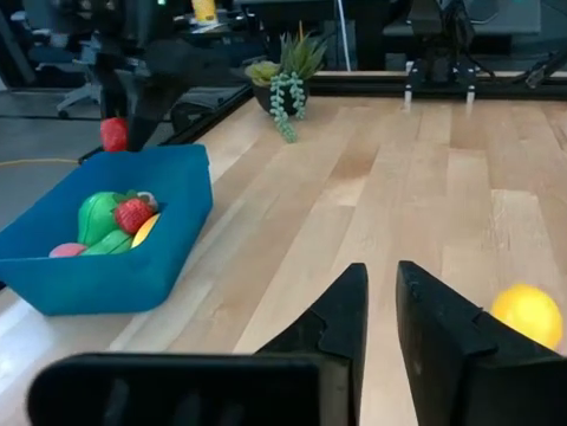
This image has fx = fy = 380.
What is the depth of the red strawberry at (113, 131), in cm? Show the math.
True span: about 3.0 cm
Endpoints: (113, 117), (113, 150)
Span in pixels = 150 - 117 = 33 px
Depth = focal length * true span / span in pixels = 380 * 3.0 / 33 = 34.5 cm
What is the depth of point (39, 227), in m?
0.327
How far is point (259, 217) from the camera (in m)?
0.407
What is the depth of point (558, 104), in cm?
62.1
